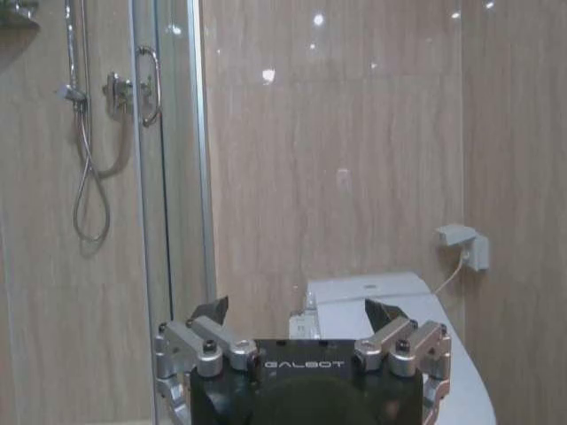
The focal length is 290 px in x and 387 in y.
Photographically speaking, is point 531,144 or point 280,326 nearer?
point 531,144

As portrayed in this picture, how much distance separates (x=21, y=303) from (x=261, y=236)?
1026 millimetres

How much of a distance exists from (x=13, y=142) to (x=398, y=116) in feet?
5.270

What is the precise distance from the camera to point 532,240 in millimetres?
889

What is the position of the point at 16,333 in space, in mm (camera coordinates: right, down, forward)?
(-1133, 358, 1195)

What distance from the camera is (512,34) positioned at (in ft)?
3.109

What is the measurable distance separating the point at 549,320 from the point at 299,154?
0.908 m

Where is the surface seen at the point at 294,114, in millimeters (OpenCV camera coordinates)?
(29, -325, 1196)

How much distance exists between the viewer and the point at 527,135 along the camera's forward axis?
89.9cm

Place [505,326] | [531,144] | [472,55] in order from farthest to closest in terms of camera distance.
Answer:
[472,55], [505,326], [531,144]

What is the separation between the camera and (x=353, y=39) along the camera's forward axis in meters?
1.195

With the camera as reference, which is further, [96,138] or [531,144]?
[96,138]

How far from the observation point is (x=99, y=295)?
1.209 metres

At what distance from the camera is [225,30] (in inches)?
47.56

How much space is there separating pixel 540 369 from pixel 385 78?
92.6 centimetres

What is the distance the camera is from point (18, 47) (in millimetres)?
1188

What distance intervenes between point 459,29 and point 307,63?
647 mm

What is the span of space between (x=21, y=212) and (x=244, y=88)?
1.008 m

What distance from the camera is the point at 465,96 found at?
1178 mm

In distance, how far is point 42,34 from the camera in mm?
1192

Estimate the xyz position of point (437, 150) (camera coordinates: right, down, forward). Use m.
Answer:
(0.626, -0.216, 1.197)

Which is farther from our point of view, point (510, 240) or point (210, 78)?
point (210, 78)

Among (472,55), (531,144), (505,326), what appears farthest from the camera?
(472,55)
